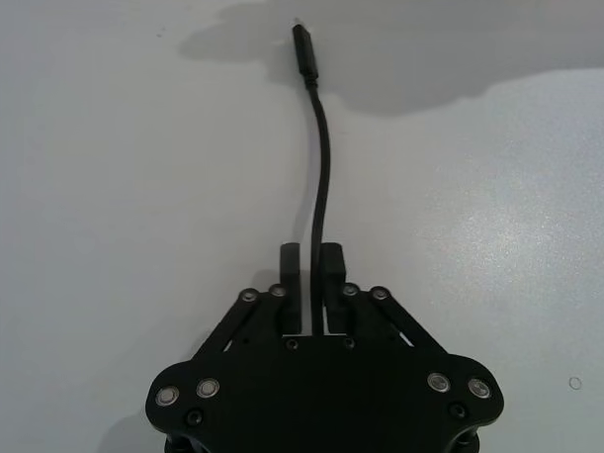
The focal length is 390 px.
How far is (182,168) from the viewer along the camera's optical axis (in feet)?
0.65

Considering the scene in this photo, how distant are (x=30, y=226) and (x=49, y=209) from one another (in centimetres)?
1.2

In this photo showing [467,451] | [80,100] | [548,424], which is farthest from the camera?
[80,100]

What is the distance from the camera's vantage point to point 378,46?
8.58 inches

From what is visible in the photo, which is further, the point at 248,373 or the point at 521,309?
the point at 521,309

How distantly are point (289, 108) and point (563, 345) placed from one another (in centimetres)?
17.0

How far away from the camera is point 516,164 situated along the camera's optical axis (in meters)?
0.20

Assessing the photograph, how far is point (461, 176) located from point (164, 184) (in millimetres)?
148

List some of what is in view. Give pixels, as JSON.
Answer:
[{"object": "cable", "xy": [325, 158]}]

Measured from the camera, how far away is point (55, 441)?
0.16 m

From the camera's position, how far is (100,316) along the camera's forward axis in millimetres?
173

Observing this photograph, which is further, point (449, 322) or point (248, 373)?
point (449, 322)

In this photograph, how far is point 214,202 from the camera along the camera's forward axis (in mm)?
191

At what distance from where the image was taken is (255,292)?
6.00 inches

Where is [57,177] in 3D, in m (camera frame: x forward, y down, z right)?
(0.194, -0.025, -0.123)

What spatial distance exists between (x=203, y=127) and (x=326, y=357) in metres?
0.14

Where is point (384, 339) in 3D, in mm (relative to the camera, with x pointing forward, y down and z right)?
(134, 39, 28)

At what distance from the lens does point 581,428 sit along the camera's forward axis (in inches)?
6.14
